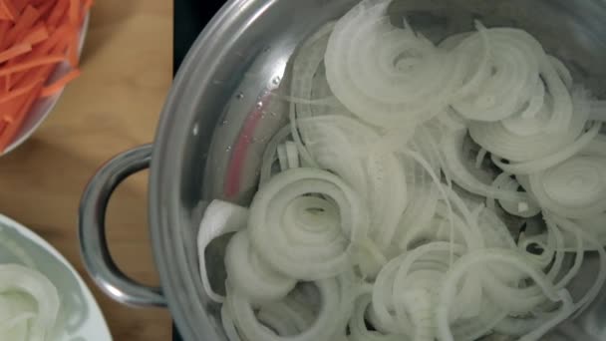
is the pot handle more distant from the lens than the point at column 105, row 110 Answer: No.
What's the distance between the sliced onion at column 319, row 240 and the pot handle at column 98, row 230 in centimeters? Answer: 13.5 cm.
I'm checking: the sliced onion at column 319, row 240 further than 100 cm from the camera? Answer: No.
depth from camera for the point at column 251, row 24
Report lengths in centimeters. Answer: 56.0 cm.
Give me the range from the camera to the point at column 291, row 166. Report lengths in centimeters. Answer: 58.4 cm.
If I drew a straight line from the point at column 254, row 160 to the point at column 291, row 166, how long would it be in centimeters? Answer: 2.9 cm.
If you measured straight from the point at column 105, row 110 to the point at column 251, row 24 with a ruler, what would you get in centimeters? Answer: 11.9 cm.
